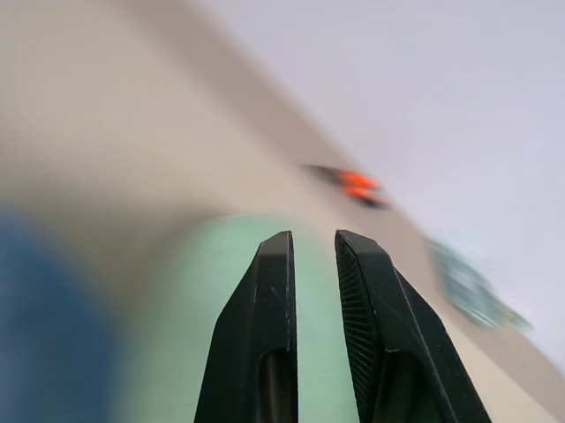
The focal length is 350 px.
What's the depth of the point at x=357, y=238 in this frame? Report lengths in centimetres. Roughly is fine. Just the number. 9
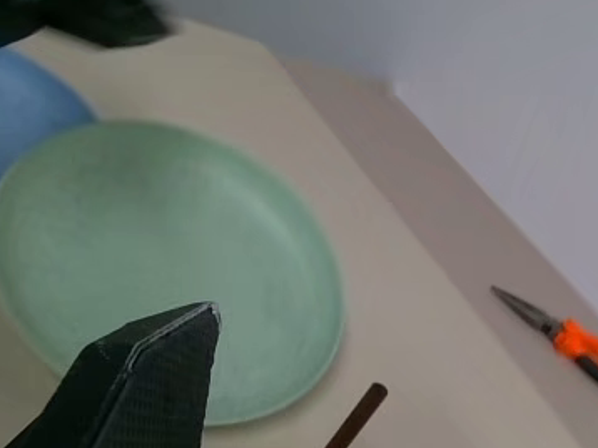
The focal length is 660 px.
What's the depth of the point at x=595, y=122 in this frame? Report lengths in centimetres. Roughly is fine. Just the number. 66
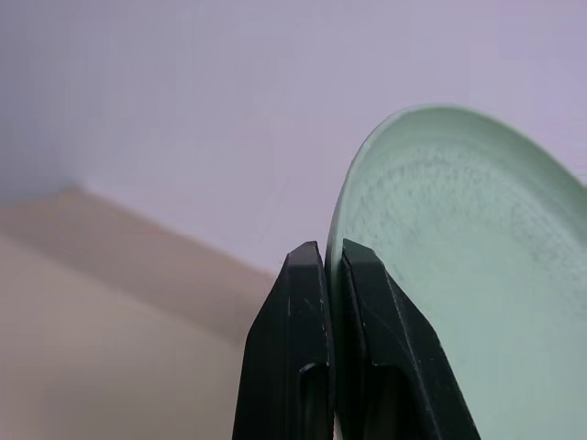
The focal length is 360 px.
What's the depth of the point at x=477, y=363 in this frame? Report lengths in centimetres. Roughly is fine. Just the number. 13
